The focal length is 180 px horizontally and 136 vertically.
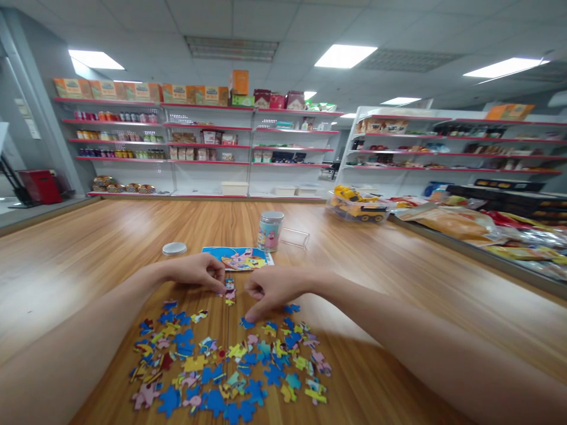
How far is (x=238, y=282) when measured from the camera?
336mm

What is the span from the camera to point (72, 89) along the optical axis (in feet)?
4.99

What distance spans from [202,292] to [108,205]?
0.70 metres

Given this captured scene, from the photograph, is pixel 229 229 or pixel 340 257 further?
pixel 229 229

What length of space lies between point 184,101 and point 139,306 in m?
2.83

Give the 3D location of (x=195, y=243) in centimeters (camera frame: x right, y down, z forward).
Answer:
(-22.8, 10.7, 44.6)

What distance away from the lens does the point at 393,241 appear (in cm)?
60.3

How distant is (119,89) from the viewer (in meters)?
1.69

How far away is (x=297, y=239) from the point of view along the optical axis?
55.3cm

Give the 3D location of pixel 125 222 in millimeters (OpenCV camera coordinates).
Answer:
(-512, 44, 512)

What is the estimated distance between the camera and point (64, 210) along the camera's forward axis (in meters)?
0.54

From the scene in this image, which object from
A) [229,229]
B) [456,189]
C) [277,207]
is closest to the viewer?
[229,229]

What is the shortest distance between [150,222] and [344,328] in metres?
0.60

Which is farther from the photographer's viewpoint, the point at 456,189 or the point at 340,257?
the point at 456,189

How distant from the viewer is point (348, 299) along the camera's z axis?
0.24 meters

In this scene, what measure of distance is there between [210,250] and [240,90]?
2.54 meters

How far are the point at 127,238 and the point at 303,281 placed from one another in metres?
0.48

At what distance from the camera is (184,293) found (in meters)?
0.29

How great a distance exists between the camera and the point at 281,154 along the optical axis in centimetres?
275.2

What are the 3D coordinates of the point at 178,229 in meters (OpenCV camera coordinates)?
(-0.319, 0.068, 0.515)

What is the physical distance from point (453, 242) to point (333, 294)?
1.847 feet

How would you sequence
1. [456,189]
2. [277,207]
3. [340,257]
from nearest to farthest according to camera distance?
[340,257] → [277,207] → [456,189]

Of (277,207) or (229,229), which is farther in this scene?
(277,207)
